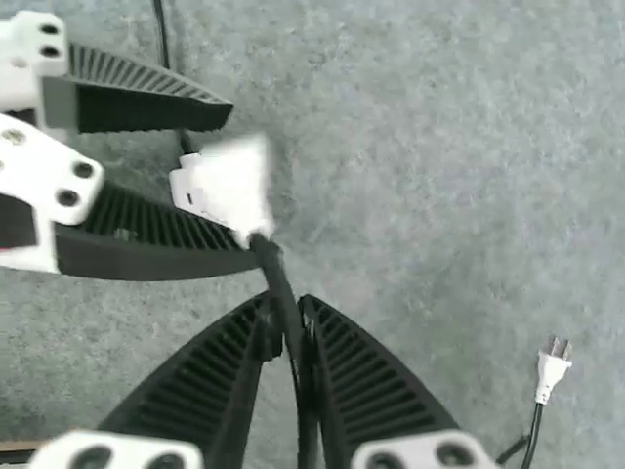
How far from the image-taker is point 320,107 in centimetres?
28.5

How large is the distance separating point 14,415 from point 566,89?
0.435 meters

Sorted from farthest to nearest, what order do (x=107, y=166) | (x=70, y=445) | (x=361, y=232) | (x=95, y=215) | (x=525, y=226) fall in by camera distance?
(x=525, y=226), (x=361, y=232), (x=107, y=166), (x=95, y=215), (x=70, y=445)

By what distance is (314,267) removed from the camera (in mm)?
295

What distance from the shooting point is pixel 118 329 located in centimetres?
26.9

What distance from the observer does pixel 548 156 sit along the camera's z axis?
1.108 feet

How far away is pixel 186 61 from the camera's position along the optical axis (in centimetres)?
26.1

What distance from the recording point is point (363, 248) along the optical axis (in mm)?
303

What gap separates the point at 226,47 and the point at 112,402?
227 mm

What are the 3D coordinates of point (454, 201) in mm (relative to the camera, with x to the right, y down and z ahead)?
(97, -24, 319)

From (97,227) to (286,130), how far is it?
16.9 centimetres

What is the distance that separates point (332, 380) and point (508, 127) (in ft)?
0.943

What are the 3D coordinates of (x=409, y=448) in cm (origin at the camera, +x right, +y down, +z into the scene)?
(1.5, 3.6, 7.4)

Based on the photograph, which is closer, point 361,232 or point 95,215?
point 95,215

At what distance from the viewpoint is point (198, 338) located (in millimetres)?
108

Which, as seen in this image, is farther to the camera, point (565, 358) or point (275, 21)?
point (565, 358)

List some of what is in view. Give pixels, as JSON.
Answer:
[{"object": "black cord", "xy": [278, 275]}]

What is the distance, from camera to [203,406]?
0.088 m
